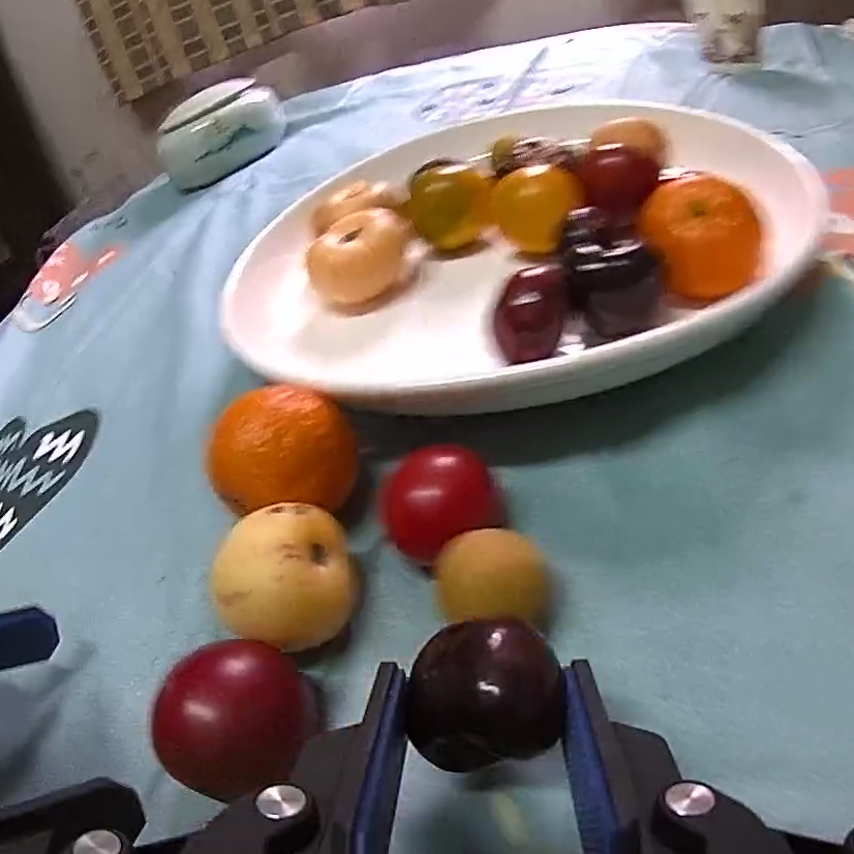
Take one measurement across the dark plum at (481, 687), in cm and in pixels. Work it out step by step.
Physical size: about 2.6 cm
Opposite edges: (475, 621), (490, 766)
Apparent size = sqrt((490 - 475)^2 + (766 - 621)^2) = 146 px
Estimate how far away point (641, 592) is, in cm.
15.2
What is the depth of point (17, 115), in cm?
103.8
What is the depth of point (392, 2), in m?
0.830
